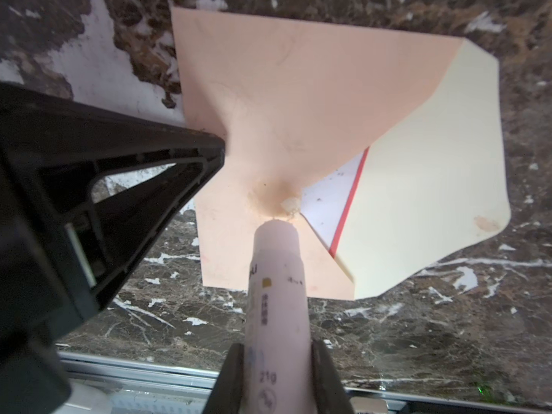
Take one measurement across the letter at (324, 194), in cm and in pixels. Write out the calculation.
Physical span ≈ 2.7 cm
Endpoints: (305, 188), (351, 203)
Span in the image = √((351 − 305)² + (203 − 188)²) = 48 px
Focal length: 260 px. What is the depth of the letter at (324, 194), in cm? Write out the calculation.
Depth = focal length × physical span ÷ span in the image = 260 × 2.7 ÷ 48 = 14.6 cm
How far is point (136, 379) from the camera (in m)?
0.302
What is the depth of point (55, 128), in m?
0.067
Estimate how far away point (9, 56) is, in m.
0.115
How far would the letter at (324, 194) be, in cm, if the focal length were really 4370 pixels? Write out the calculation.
Depth = focal length × physical span ÷ span in the image = 4370 × 2.7 ÷ 48 = 245.8 cm
